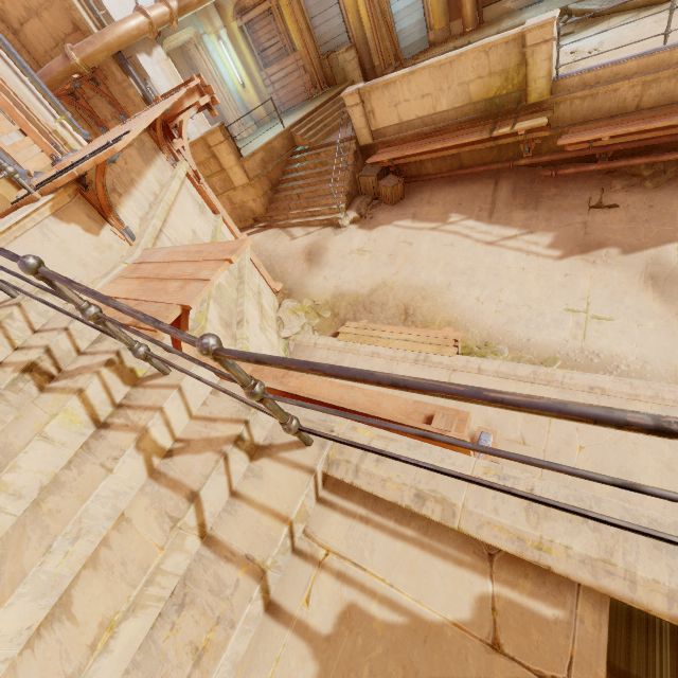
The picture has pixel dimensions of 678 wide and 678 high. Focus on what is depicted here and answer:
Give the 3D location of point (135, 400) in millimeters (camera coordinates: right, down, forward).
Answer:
(-1384, 421, 2301)

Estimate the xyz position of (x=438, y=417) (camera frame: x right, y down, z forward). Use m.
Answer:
(0.56, 0.44, 1.91)

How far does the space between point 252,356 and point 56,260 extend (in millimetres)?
3759

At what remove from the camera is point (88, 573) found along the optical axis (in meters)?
1.82

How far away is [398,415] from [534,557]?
3.00ft

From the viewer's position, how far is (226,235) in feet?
25.7

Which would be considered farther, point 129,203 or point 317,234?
point 317,234

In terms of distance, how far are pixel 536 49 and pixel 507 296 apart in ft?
17.6

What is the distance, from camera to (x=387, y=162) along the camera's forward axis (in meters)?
10.5

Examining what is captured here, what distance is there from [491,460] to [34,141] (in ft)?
32.6

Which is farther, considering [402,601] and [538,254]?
[538,254]

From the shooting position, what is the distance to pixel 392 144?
33.9 feet

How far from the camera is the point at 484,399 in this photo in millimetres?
814

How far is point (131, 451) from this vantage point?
2.01 meters

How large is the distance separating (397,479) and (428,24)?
17.6 m

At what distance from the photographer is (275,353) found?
766 centimetres

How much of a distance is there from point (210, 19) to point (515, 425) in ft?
51.7

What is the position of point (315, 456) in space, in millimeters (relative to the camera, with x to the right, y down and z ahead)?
(-140, 688, 1992)

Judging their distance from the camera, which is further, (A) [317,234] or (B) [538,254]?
(A) [317,234]

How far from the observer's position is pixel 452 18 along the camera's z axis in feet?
42.9

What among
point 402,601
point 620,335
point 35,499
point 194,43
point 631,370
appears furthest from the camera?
point 194,43

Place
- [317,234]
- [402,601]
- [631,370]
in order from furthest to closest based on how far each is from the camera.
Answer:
[317,234], [631,370], [402,601]

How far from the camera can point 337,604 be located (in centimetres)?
160
